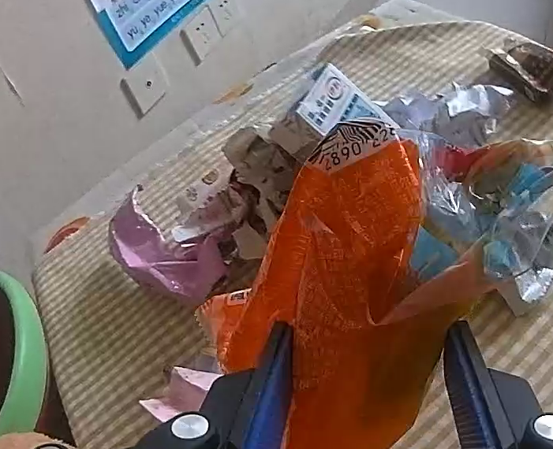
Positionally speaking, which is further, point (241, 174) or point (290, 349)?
point (241, 174)

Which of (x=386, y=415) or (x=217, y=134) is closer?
(x=386, y=415)

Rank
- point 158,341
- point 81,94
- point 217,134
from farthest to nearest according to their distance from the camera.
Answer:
point 81,94
point 217,134
point 158,341

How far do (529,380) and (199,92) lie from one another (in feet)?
2.916

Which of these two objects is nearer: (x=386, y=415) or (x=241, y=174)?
(x=386, y=415)

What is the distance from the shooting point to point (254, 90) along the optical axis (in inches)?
20.04

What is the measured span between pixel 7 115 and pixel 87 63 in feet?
0.564

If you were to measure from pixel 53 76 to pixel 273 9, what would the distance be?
1.988ft

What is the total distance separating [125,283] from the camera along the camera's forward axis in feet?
1.295

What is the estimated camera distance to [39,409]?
333mm

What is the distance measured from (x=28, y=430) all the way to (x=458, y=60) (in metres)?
0.502

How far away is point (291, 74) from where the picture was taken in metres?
0.502

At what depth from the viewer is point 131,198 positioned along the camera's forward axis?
0.375 meters

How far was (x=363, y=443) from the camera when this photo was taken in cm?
11.5

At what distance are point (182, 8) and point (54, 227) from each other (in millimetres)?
584

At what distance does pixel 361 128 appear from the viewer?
0.384 feet

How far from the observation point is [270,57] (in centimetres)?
114.2

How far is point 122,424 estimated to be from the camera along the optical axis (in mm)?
309

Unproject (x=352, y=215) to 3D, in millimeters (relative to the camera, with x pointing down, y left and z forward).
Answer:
(-2, -18, 114)

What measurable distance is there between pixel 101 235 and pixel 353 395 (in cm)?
38.5

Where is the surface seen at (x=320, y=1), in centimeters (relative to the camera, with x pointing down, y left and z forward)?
(-62.3, -10.5, 125.4)

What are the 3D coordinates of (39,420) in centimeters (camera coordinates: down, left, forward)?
(15.2, 19.5, 33.1)

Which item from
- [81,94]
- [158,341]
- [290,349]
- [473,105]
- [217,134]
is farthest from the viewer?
[81,94]
